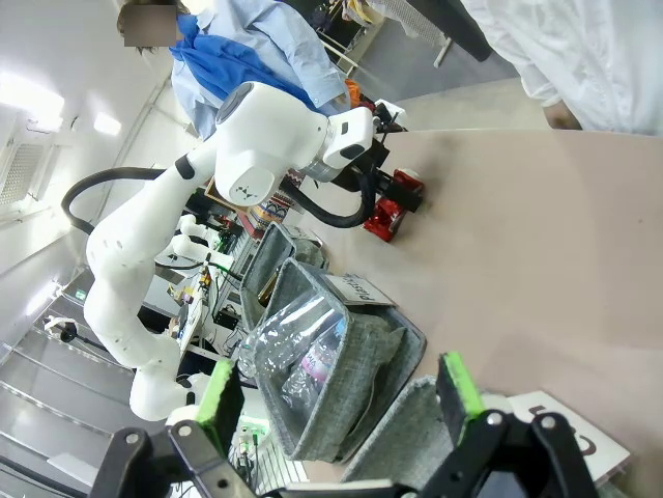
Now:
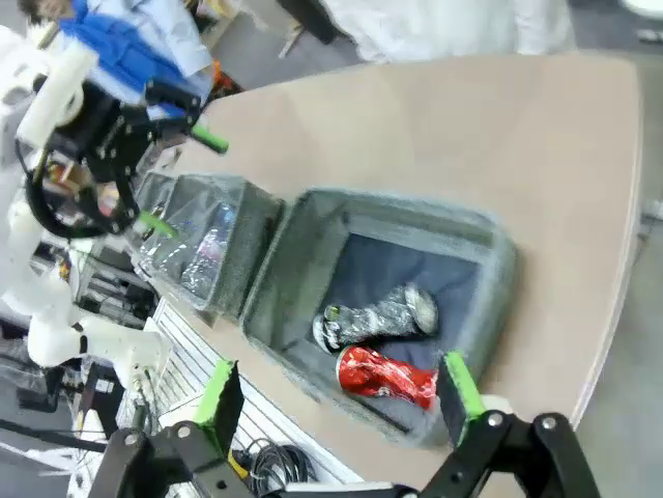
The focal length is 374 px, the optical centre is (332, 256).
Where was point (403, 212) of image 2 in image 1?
hidden
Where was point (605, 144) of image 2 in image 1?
out of view
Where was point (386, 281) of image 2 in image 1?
out of view
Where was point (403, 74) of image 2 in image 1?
[591, 153]
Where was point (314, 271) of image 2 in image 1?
[426, 461]
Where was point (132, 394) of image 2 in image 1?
[238, 449]
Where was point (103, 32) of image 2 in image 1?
[215, 57]
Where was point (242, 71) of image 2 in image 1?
[396, 77]
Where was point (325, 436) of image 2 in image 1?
out of view
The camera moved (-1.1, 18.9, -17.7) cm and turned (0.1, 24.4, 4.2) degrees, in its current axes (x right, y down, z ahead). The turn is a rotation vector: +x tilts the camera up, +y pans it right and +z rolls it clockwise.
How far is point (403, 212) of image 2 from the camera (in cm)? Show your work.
In image 1: hidden, so can't triangulate
Depth ≈ 41.3 cm
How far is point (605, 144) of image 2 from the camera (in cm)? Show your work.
In image 1: out of view, so can't triangulate
Depth ≈ 33.3 cm
